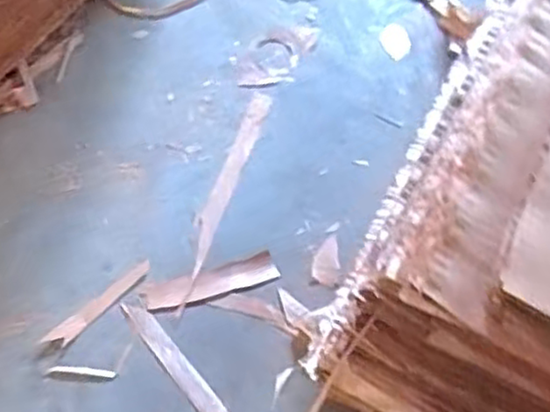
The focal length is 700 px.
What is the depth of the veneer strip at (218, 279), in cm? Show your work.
Opposite edges: (143, 303), (276, 266)
Physical size ≈ 28.4 cm
Size in pixels = sqrt((276 - 143)^2 + (303 - 266)^2) = 138 px
Distance = focal length * physical size / size in pixels = 700 * 28.4 / 138 = 144.1 cm
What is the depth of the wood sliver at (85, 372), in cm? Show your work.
Opposite edges: (45, 372), (117, 376)
Physical size ≈ 13.6 cm
Size in pixels = sqrt((117 - 45)^2 + (376 - 372)^2) = 72 px
Distance = focal length * physical size / size in pixels = 700 * 13.6 / 72 = 132.2 cm
